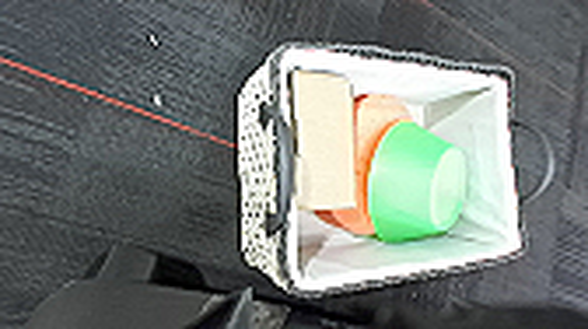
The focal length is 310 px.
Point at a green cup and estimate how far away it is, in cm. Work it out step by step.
Location: (418, 173)
Opposite edges: (416, 124), (416, 236)
Span in pixels = 236 - 124 = 112 px
Physical span ≈ 17.2 cm
Depth = focal length * physical span / span in pixels = 310 * 17.2 / 112 = 47.6 cm
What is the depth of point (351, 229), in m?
0.48
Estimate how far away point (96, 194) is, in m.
0.42
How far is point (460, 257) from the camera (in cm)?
42.7
